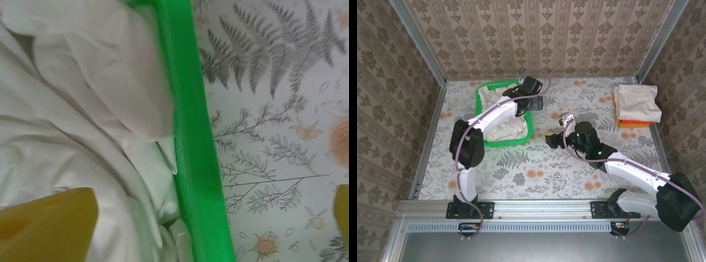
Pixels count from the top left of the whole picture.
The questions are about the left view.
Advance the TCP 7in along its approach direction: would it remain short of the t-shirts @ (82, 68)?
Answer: no
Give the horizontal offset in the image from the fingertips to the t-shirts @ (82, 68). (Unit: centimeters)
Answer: left: 9.8cm
